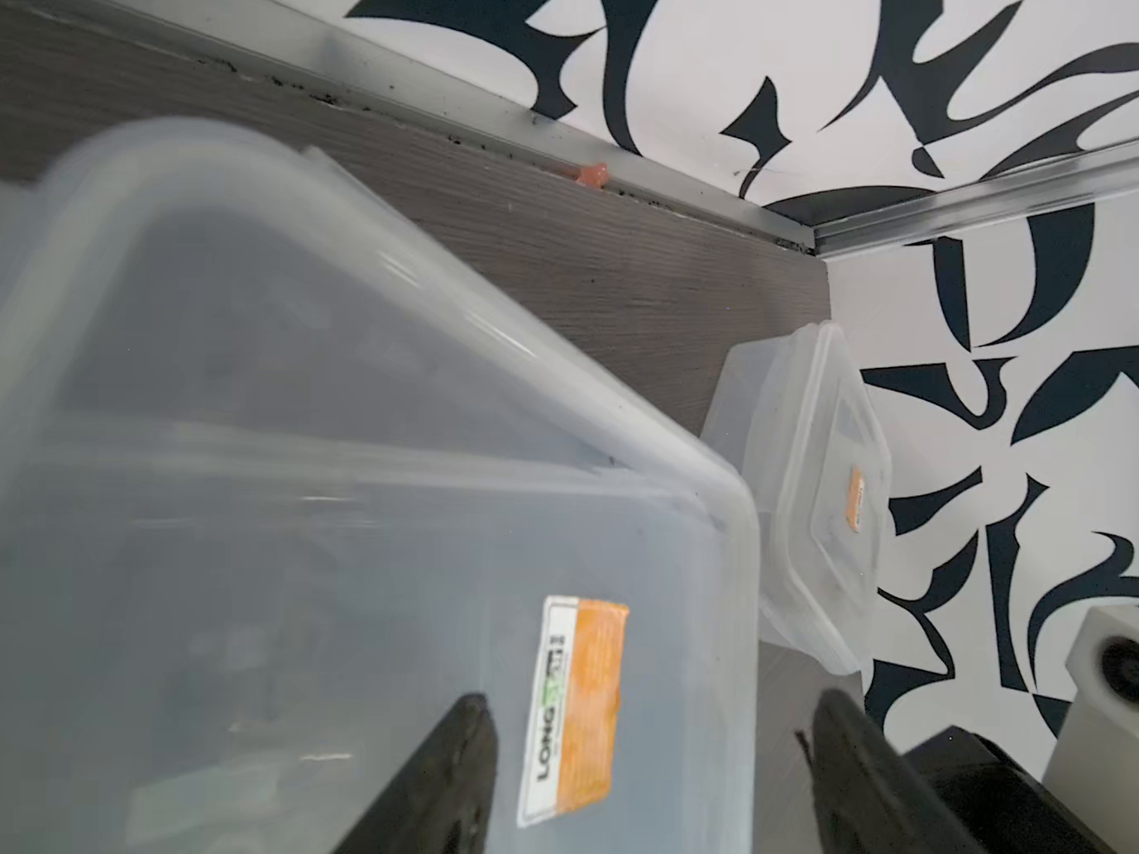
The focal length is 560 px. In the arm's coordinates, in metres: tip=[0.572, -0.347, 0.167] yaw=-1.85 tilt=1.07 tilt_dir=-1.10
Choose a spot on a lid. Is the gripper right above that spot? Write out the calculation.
Lid: pixel (824, 447)
Where the gripper would land: (293, 627)
Offset right in the picture ≈ 0.261 m
Offset up in the picture ≈ 0.071 m
Picture right, in the arm's axes = (cos(yaw), sin(yaw)) = (cos(-1.85), sin(-1.85)) = (-0.276, -0.961)
Picture up, in the arm's axes = (-sin(yaw), cos(yaw)) = (0.961, -0.276)
Move = offset right × picture right + offset up × picture up = 0.261 × (-0.276, -0.961) + 0.071 × (0.961, -0.276) = (-0.004, -0.270) m
Target = tip + move = (0.572, -0.347) + (-0.004, -0.270) = (0.568, -0.617) m
Distance to move = √((-0.004)² + (-0.270)²) = 0.270 m
Lined up (within 0.02 m)? 0.270 ≥ 0.02, so no
